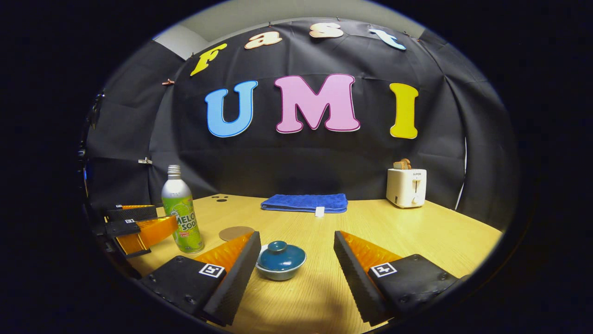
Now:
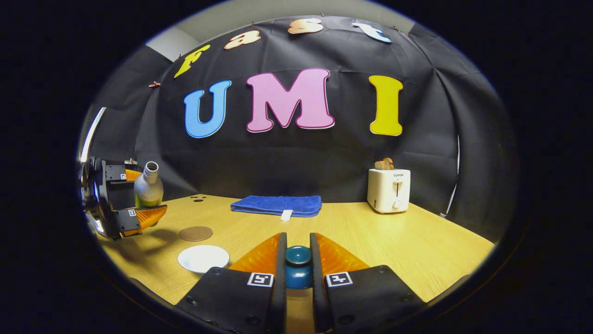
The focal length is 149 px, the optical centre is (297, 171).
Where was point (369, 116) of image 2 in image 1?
[390, 121]
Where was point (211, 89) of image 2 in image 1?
[236, 88]
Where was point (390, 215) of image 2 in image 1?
[409, 210]
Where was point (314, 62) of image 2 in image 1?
[339, 68]
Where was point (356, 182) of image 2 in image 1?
[376, 181]
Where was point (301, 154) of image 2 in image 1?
[329, 154]
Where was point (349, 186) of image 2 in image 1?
[369, 184]
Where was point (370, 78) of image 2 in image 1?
[391, 85]
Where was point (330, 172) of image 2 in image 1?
[355, 171]
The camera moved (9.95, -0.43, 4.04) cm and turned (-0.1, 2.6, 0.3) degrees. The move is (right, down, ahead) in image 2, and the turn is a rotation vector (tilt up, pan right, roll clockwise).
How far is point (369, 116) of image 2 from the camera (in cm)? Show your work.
Same point in image 1: (390, 121)
Lens distortion: too large to triangulate
Depth by eye ≈ 54.0 cm
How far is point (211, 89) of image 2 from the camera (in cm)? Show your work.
Same point in image 1: (236, 88)
Lens distortion: too large to triangulate
Depth by eye ≈ 63.0 cm
